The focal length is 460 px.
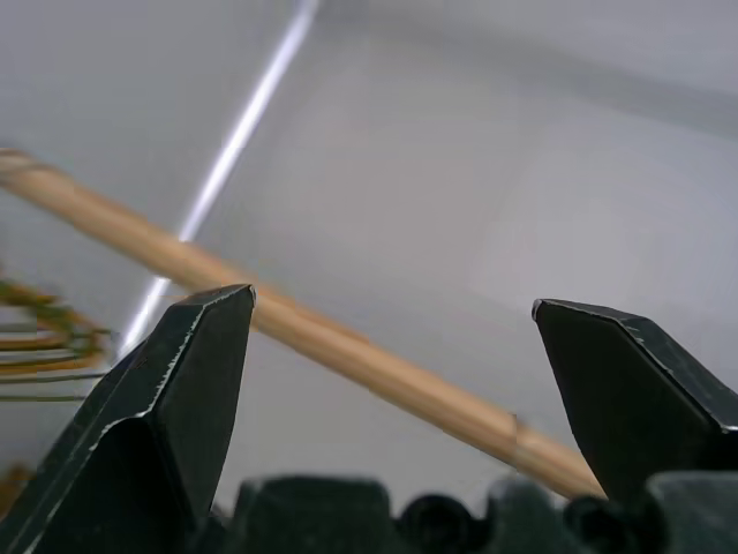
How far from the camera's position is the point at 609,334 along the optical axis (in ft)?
0.25

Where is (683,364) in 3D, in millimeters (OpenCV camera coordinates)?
(47, 13, 67)

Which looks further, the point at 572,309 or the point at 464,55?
the point at 464,55

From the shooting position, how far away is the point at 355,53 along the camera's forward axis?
35.62 inches

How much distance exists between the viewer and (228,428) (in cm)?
8.6

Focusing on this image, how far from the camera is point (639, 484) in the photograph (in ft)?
0.23

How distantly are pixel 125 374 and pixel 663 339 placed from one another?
8.2 centimetres

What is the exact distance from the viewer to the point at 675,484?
0.170 feet

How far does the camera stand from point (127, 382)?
6.2cm

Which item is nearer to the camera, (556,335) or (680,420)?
(680,420)

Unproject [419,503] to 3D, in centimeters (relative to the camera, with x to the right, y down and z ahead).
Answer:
(0.8, 3.2, 6.5)

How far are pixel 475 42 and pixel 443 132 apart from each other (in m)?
0.19

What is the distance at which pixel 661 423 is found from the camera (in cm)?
6.5

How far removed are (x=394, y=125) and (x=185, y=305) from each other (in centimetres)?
83.7

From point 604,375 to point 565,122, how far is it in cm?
85.7

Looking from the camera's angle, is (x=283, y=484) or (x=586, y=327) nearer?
(x=283, y=484)

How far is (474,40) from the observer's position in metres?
0.86
